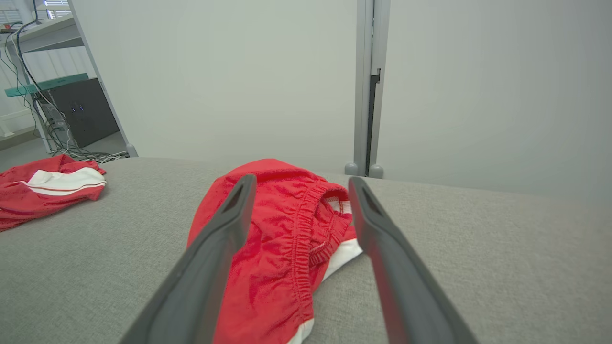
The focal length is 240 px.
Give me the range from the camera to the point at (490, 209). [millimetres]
Roughly 300 mm
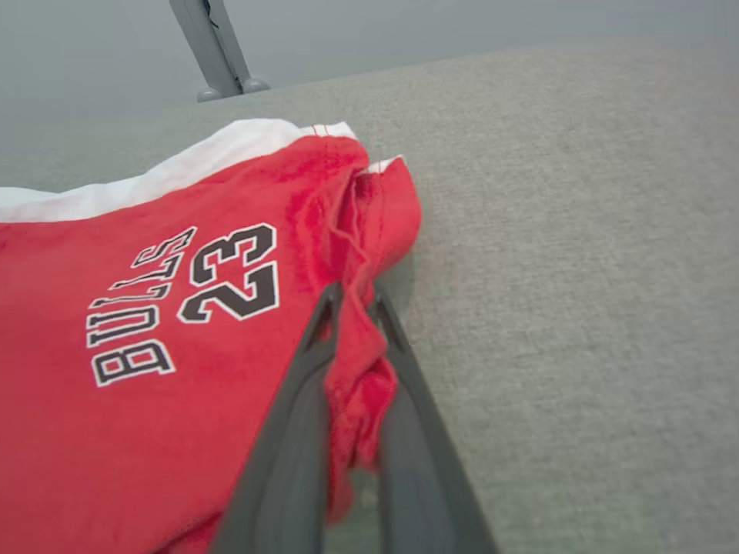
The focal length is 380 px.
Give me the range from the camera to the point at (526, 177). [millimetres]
Roughly 170 mm
